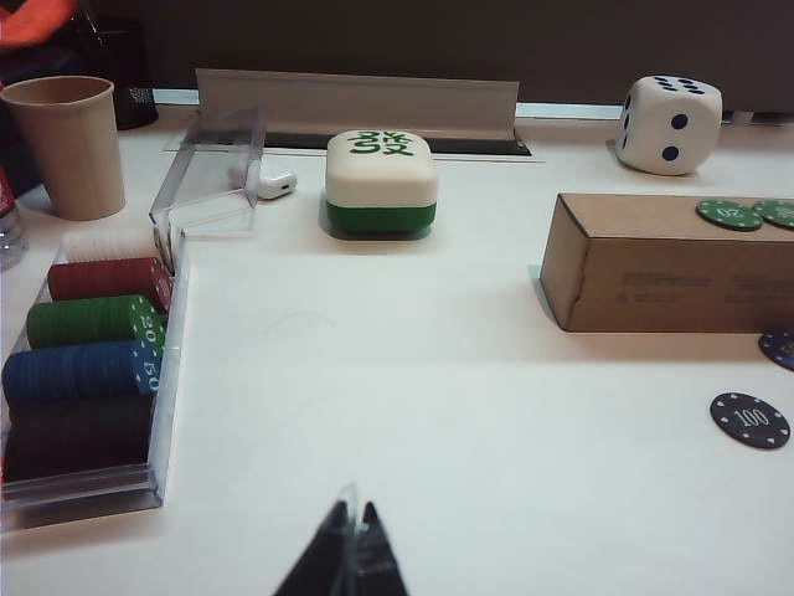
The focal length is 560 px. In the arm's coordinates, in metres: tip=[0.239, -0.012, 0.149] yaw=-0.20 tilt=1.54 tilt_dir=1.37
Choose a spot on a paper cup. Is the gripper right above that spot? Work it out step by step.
Paper cup: pixel (66, 142)
Where the gripper would land: below the picture
Error right in the picture ≈ -0.240 m
Error up in the picture ≈ 0.344 m
Picture right, in the arm's axes = (cos(yaw), sin(yaw)) = (cos(-0.20), sin(-0.20)) = (0.980, -0.199)
Picture up, in the arm's axes = (-sin(yaw), cos(yaw)) = (0.199, 0.980)
Move = error right × picture right + error up × picture up = -0.240 × (0.980, -0.199) + 0.344 × (0.199, 0.980) = (-0.167, 0.385) m
Goal = tip + move = (0.239, -0.012) + (-0.167, 0.385) = (0.072, 0.373) m
Distance to move = √((-0.167)² + 0.385²) = 0.420 m
Lined up (within 0.02 m)? 0.420 ≥ 0.02, so no
